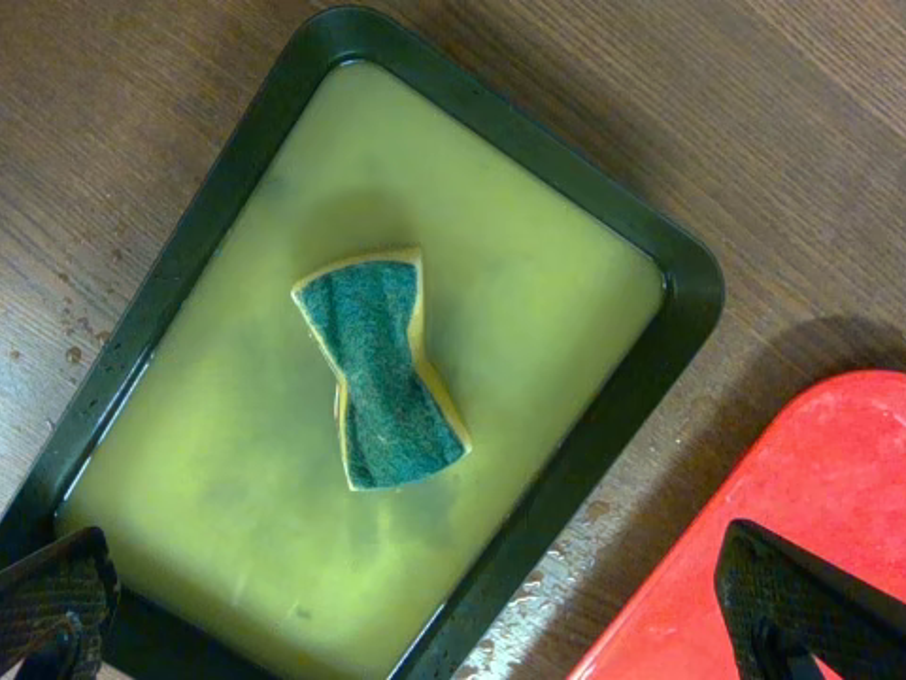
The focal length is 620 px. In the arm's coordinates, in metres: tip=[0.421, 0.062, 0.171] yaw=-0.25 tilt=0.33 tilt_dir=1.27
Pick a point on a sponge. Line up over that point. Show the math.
Sponge: at (404, 437)
Where the gripper would land: (412, 380)
Offset right in the image ≈ -0.003 m
Offset up in the image ≈ -0.022 m
Image right, in the arm's axes = (cos(yaw), sin(yaw)) = (cos(-0.25), sin(-0.25)) = (0.969, -0.247)
Image up, in the arm's axes = (-sin(yaw), cos(yaw)) = (0.247, 0.969)
Move = offset right × image right + offset up × image up = -0.003 × (0.969, -0.247) + (-0.022) × (0.247, 0.969) = (-0.008, -0.021) m
Target = tip + move = (0.421, 0.062) + (-0.008, -0.021) = (0.413, 0.041) m
Length of the move = √((-0.008)² + (-0.021)²) = 0.022 m
Already lined up (within 0.02 m)? 0.022 ≥ 0.02, so no
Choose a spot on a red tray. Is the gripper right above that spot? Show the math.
Red tray: at (878, 478)
Where the gripper would land: (412, 380)
Offset right in the image ≈ 0.218 m
Offset up in the image ≈ -0.051 m
Image right, in the arm's axes = (cos(yaw), sin(yaw)) = (cos(-0.25), sin(-0.25)) = (0.969, -0.247)
Image up, in the arm's axes = (-sin(yaw), cos(yaw)) = (0.247, 0.969)
Move = offset right × image right + offset up × image up = 0.218 × (0.969, -0.247) + (-0.051) × (0.247, 0.969) = (0.199, -0.103) m
Target = tip + move = (0.421, 0.062) + (0.199, -0.103) = (0.620, -0.041) m
Length of the move = √(0.199² + (-0.103)²) = 0.224 m
Lined up (within 0.02 m)? 0.224 ≥ 0.02, so no
